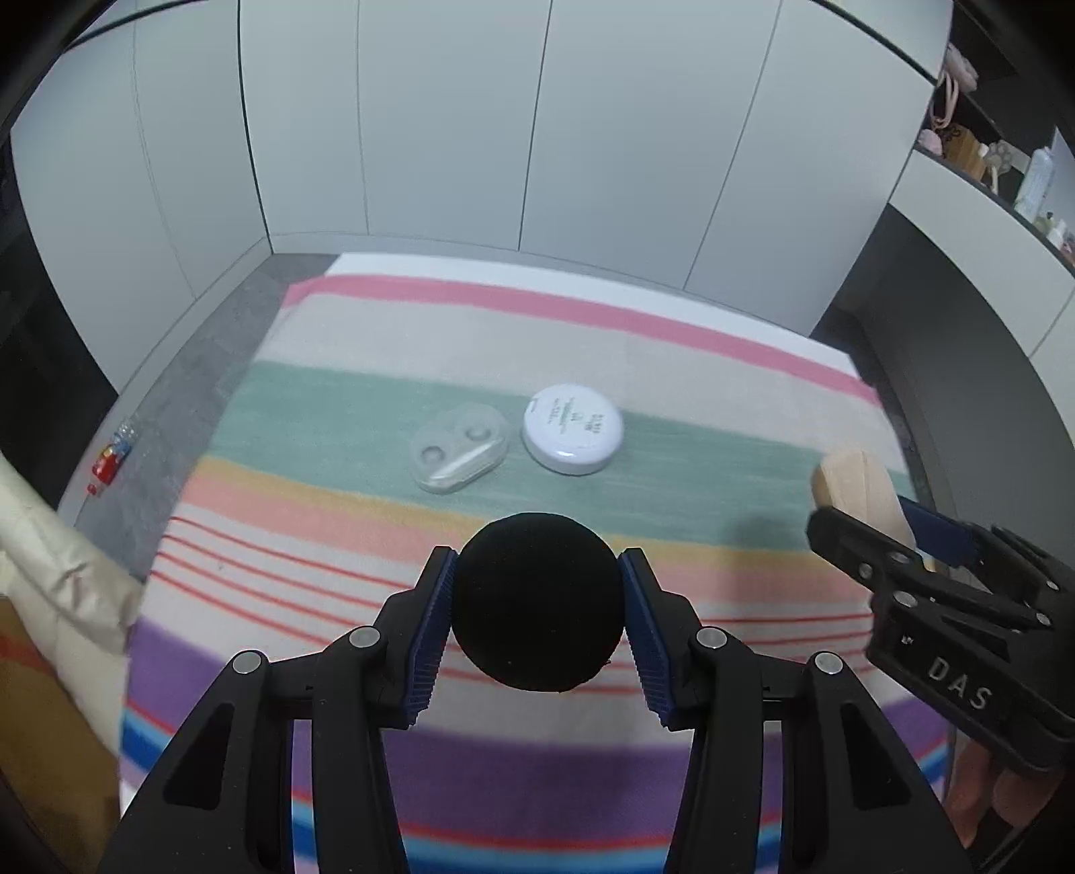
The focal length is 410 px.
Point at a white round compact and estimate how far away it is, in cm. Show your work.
Pixel: (572, 429)
Edges: (526, 410), (618, 449)
Apparent size = √((618 − 526)² + (449 − 410)²) = 100 px
Actual size ≈ 5.3 cm
Distance = focal length × actual size ÷ apparent size = 410 × 5.3 ÷ 100 = 21.7 cm
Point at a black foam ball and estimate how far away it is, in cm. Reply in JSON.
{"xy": [539, 589], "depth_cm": 10.0}
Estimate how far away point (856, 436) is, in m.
0.28
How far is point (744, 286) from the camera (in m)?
0.96
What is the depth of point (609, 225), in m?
0.92
